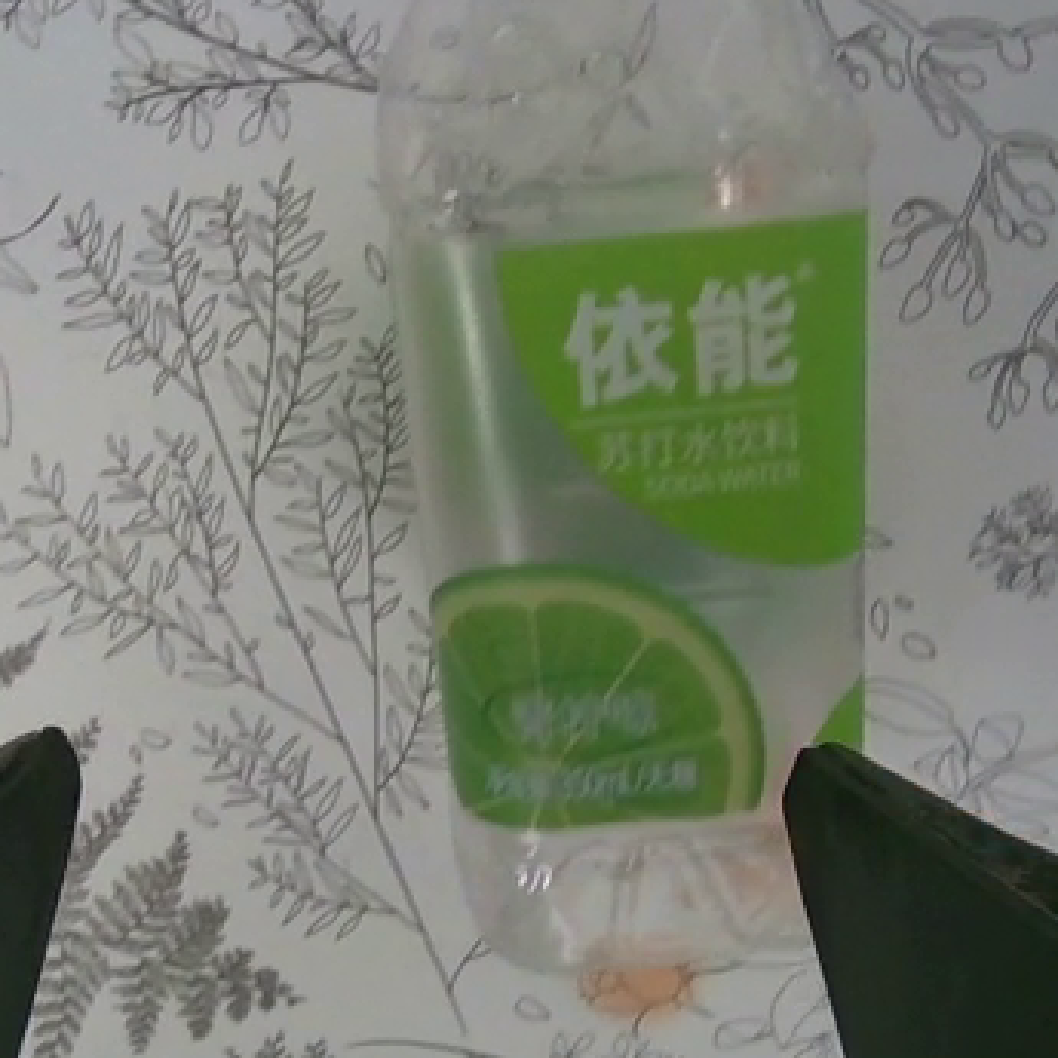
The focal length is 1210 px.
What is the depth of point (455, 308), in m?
0.136
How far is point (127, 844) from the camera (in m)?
0.215
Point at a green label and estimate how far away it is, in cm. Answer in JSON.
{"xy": [697, 354], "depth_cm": 13.5}
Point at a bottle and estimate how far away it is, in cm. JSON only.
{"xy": [630, 151], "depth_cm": 18.1}
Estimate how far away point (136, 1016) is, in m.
0.226
